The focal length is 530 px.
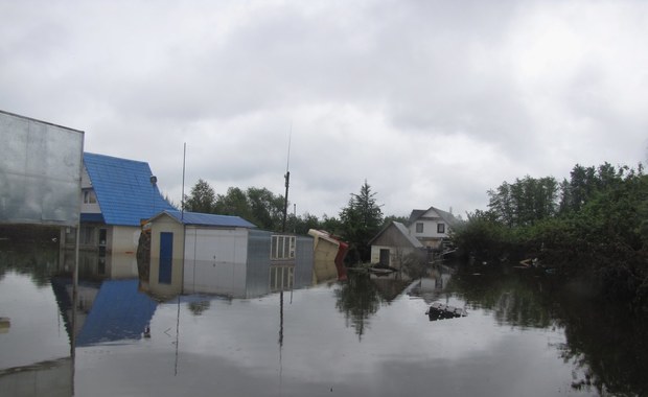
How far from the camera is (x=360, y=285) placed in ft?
80.2

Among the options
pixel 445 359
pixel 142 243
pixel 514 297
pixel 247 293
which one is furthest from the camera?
pixel 142 243

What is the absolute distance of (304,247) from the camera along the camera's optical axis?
134 ft

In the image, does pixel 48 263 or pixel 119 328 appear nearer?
pixel 119 328

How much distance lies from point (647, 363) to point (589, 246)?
12277 millimetres

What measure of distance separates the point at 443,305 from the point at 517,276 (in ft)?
75.6

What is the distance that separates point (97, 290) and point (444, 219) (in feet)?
206

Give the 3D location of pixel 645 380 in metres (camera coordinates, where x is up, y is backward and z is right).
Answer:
(-3.06, -8.83, 5.39)

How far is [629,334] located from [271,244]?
24.3 m

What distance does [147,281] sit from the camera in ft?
67.1

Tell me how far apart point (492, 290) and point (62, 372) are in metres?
20.3

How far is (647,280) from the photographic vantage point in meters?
16.9

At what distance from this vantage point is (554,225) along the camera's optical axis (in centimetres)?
4266

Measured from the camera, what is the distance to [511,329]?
13398 mm

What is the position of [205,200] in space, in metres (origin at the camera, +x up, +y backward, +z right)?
(-0.19, -63.88, -14.39)

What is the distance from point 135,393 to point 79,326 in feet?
16.2

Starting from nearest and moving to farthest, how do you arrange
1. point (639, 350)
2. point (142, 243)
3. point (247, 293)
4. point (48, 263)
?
point (639, 350), point (247, 293), point (48, 263), point (142, 243)

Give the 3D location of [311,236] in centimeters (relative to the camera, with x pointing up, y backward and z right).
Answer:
(-330, -4553, -104)

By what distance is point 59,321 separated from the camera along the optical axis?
11.4m

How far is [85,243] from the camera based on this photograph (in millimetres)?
40625

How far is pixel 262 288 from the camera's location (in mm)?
20297

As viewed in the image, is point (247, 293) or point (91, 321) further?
point (247, 293)

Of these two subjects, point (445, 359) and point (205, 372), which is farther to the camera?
point (445, 359)
